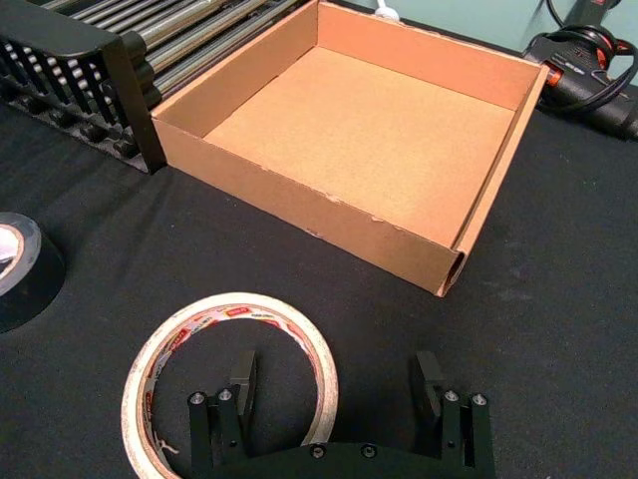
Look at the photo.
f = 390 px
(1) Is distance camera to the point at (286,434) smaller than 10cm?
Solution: no
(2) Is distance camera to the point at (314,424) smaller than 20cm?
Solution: yes
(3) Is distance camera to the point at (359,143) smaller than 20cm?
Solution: no
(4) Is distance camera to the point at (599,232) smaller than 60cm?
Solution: yes
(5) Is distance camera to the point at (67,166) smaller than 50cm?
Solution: yes
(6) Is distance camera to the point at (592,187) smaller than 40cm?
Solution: yes
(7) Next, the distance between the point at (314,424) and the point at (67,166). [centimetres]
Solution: 23.4cm
